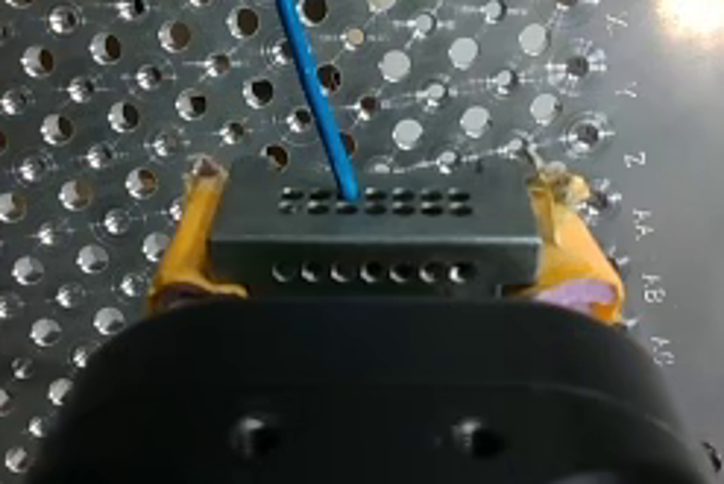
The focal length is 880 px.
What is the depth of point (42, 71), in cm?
26.1
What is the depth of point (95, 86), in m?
0.263
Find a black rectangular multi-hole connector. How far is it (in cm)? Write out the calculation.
Location: (438, 233)
Edges: (215, 227), (534, 227)
Span in the image = 534 - 215 = 319 px
Actual span ≈ 4.1 cm
Distance from the camera = focal length * actual span / span in the image = 880 * 4.1 / 319 = 11.3 cm
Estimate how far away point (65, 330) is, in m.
0.281
